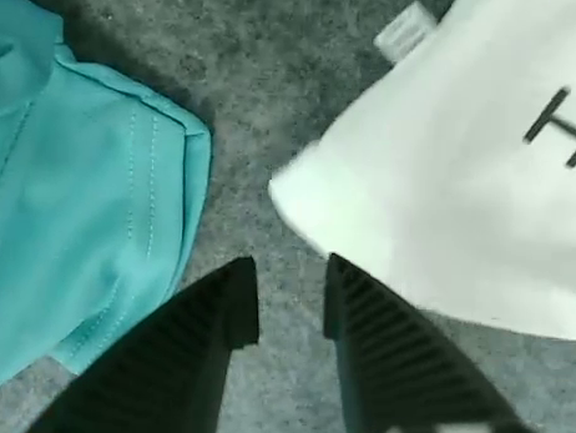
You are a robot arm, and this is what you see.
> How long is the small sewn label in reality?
1.6cm.
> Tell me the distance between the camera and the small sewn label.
15.5cm.
